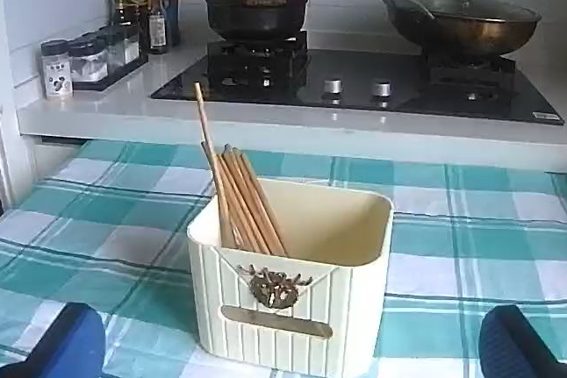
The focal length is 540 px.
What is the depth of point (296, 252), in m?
0.538
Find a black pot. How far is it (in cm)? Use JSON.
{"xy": [256, 7], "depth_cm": 103.8}
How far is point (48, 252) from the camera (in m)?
0.617
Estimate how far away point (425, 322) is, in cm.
51.3
